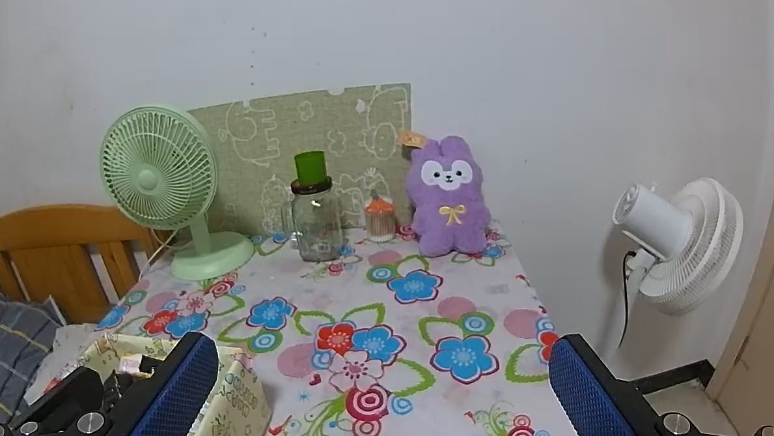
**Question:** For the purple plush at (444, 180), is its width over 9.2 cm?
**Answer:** yes

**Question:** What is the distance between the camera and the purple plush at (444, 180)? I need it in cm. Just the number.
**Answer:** 69.4

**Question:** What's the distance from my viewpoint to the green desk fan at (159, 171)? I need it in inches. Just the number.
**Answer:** 21.8

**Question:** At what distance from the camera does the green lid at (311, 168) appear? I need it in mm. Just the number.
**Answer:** 659

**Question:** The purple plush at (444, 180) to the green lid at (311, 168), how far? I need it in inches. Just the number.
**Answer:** 9.1

